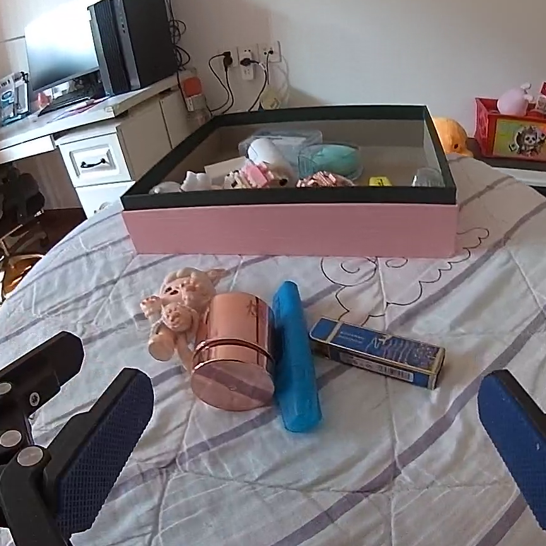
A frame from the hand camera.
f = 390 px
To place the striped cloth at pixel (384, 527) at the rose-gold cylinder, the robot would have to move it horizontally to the left in the image.
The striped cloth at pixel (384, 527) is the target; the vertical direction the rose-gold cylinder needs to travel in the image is down.
